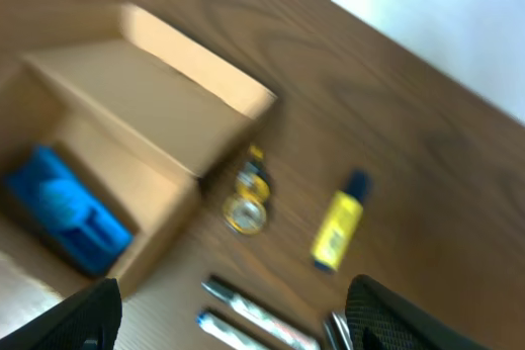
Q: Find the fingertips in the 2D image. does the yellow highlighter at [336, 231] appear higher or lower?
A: The yellow highlighter at [336, 231] is higher in the 2D image.
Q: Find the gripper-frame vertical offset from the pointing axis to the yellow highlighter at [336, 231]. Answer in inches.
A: Move the gripper 4.8 in down.
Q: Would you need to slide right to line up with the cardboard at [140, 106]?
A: Nope
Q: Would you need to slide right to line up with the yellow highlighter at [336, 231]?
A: Yep
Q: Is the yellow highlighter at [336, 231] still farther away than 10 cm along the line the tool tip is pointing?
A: Yep
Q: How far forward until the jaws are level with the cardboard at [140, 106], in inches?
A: The cardboard at [140, 106]: 9.1 in.
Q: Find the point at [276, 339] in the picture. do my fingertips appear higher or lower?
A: The fingertips are higher in the picture.
